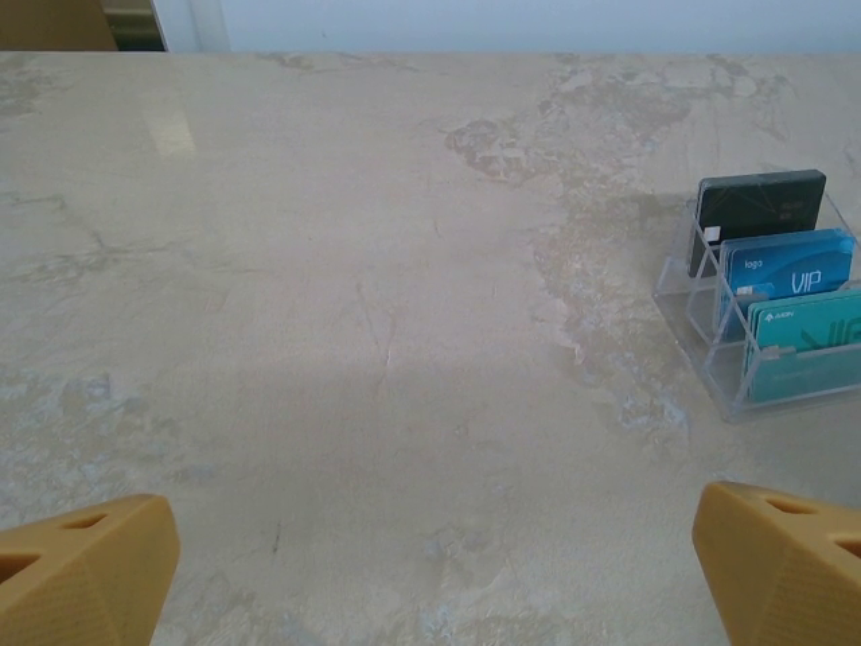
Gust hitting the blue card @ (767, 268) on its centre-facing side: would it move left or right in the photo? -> right
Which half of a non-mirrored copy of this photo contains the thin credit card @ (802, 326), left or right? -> right
